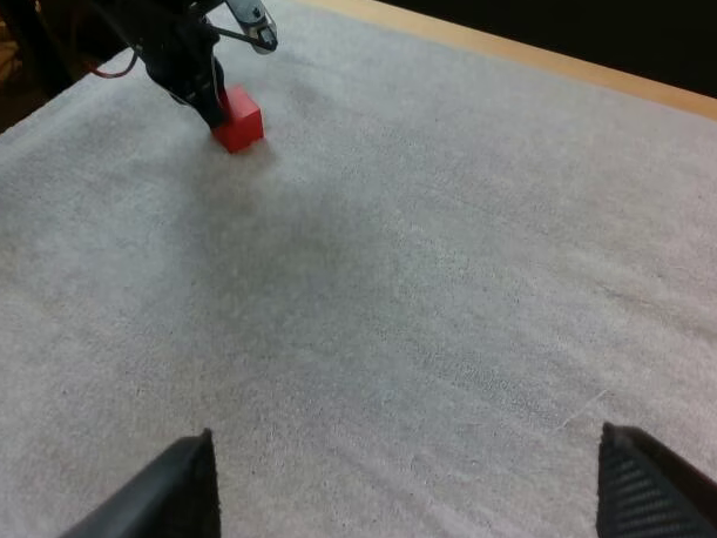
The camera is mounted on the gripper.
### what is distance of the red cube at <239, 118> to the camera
0.677 m

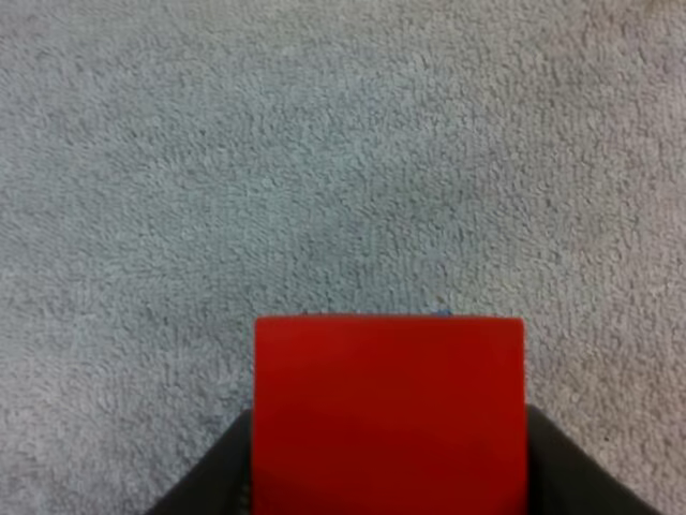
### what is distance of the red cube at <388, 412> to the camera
0.091 m

